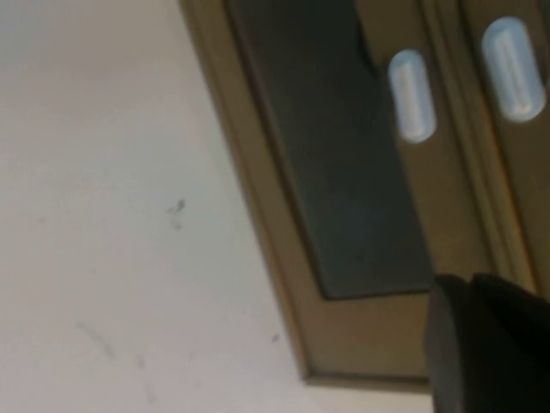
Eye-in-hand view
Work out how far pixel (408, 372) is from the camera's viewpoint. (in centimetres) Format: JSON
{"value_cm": 27.6}
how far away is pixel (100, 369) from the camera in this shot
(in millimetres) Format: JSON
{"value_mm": 239}
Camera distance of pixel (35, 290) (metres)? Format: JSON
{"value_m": 0.227}
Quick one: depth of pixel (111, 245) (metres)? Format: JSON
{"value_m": 0.255}
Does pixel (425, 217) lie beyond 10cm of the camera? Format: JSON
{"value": true}
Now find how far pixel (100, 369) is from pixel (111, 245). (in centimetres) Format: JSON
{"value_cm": 5.8}
